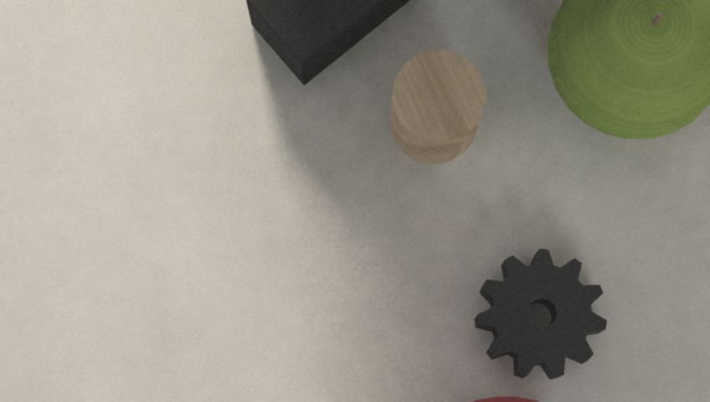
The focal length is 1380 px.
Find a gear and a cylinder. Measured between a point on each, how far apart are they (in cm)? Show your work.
Gear: at (560, 304), depth ≈ 59.0 cm
Cylinder: at (436, 106), depth ≈ 57.9 cm
Offset across the image ≈ 10.0 cm
Depth offset = 59.0 - 57.9 = 1.1 cm
Total distance = √(offset across the image² + depth offset²) = √(10.0² + 1.1²) = 10.1 cm
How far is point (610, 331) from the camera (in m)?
0.605
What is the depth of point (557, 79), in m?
0.587
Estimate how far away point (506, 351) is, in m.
0.586
